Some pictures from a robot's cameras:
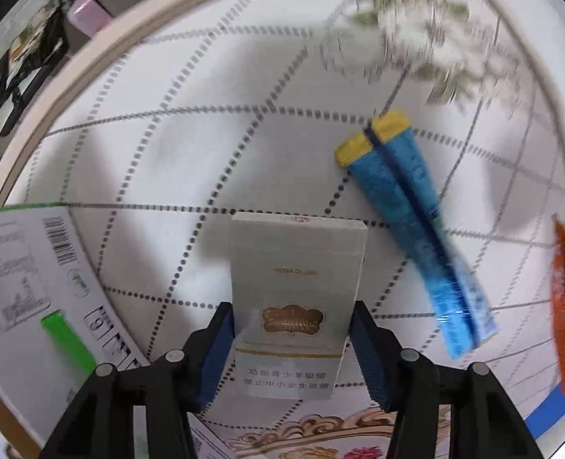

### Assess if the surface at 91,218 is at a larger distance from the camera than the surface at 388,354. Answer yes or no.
Yes

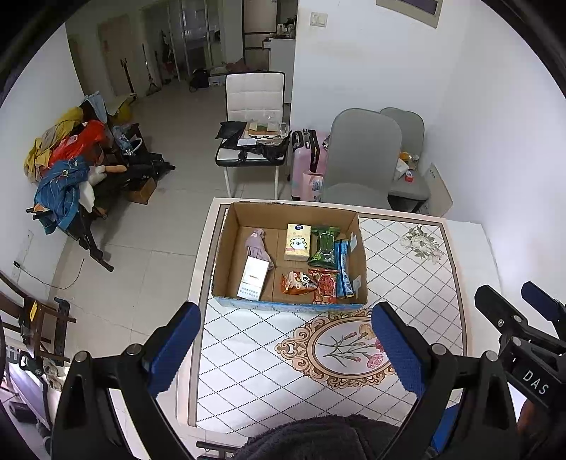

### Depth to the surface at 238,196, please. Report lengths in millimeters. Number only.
1616

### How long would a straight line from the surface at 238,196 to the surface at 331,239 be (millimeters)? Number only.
1202

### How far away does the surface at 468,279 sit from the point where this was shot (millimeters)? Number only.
572

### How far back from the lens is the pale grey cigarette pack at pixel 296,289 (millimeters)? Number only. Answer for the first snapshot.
103

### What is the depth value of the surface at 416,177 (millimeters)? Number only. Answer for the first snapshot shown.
102

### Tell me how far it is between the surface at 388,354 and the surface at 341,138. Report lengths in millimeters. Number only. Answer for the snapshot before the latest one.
88

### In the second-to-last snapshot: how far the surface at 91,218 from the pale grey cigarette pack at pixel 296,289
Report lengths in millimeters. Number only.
113

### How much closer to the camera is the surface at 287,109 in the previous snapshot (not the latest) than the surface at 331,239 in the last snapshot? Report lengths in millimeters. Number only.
464

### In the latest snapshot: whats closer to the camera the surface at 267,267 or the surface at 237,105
surface at 267,267

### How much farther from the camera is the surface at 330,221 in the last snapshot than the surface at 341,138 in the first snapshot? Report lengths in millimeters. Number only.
483

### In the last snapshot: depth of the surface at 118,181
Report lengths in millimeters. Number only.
1243

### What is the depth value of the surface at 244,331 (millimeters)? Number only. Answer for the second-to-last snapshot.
110

